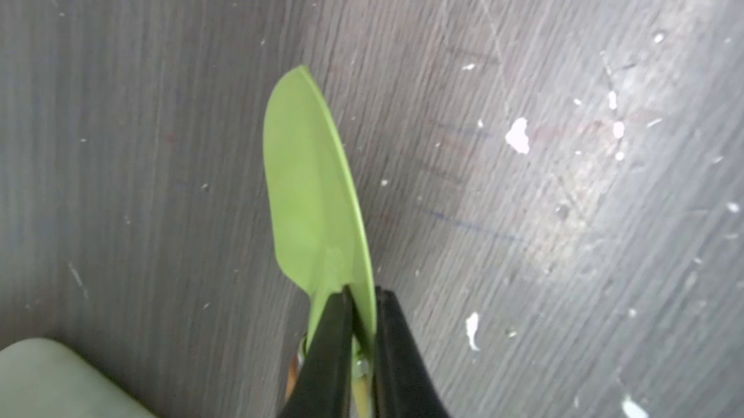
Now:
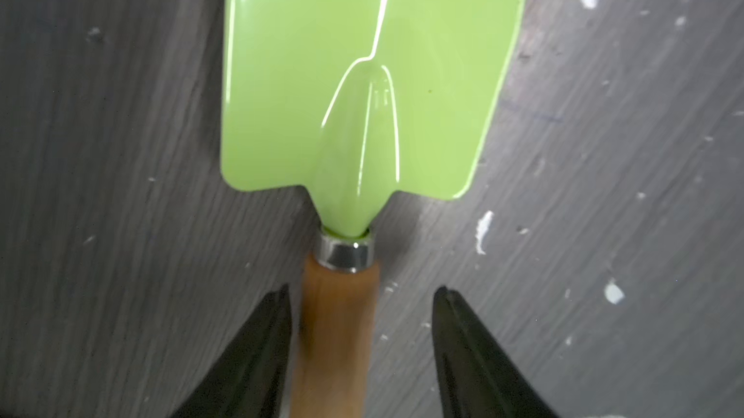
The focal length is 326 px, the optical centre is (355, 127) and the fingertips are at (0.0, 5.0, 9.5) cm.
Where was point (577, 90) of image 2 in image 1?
[530, 216]
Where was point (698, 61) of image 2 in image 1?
[655, 189]
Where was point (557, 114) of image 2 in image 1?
[517, 235]
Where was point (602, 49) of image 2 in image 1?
[545, 183]
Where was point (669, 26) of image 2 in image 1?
[610, 161]
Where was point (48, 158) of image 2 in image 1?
[185, 255]
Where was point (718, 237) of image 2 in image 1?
out of view
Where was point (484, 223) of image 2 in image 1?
[472, 323]
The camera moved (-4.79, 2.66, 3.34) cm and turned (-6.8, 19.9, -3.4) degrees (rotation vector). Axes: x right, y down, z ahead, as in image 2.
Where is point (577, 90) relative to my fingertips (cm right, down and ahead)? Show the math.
Match in image 1: (530, 216)
Lens distortion: small
With the camera's turn undone = (530, 216) rotated by (6.8, -19.9, 3.4) degrees = (397, 174)
Disparity in x = 397 - 577 = -180 px
Pixels from centre = 397 - 355 = 42 px
Depth = (focal length * move right - pixels from centre * move ahead) / disparity = (326 * (-4.79) - 42 * 3.34) / (-180) = (-1561.54 - 140.28) / (-180) = -1701.82 / (-180) = 9.5 cm
Right of the camera = (x - centre x) * depth / focal length = (577 - 355) * 9.5 / 326 = 6.5 cm
Down from the camera = (y - centre y) * depth / focal length = (90 - 127) * 9.5 / 326 = -1.1 cm
Offset = (right, down, depth) - fingertips = (6.5, -1.1, 9.5) - (0.0, 5.0, 9.5) = (6.5, -6.1, 0.0) cm
Between the fingers? no
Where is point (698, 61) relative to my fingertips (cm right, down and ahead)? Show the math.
Match in image 1: (655, 189)
Lens distortion: small
With the camera's turn undone = (655, 189) rotated by (6.8, -19.9, 3.4) degrees = (487, 152)
Disparity in x = 487 - 698 = -211 px
Pixels from centre = 487 - 355 = 132 px
Depth = (focal length * move right - pixels from centre * move ahead) / disparity = (326 * (-4.79) - 132 * 3.34) / (-211) = (-1561.54 - 440.88) / (-211) = -2002.42 / (-211) = 9.5 cm
Right of the camera = (x - centre x) * depth / focal length = (698 - 355) * 9.5 / 326 = 10.0 cm
Down from the camera = (y - centre y) * depth / focal length = (61 - 127) * 9.5 / 326 = -1.9 cm
Offset = (right, down, depth) - fingertips = (10.0, -1.9, 9.5) - (0.0, 5.0, 9.5) = (10.0, -6.9, 0.0) cm
Between the fingers? no
